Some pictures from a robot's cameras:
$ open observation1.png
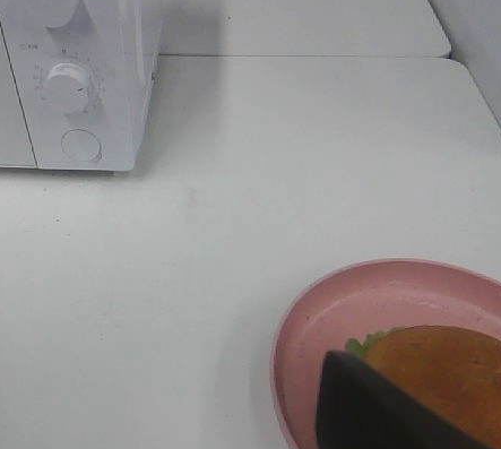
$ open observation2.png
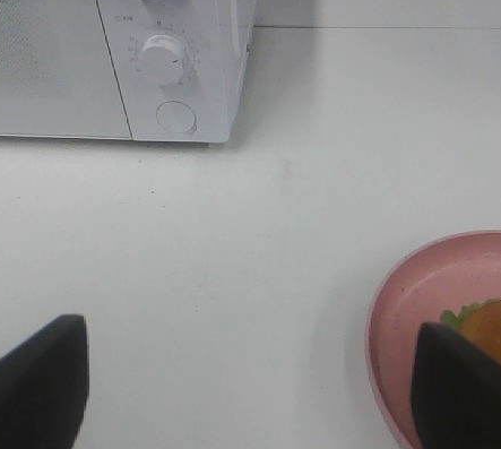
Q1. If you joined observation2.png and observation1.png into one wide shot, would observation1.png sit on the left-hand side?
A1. no

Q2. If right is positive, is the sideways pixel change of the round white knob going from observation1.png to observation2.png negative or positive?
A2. positive

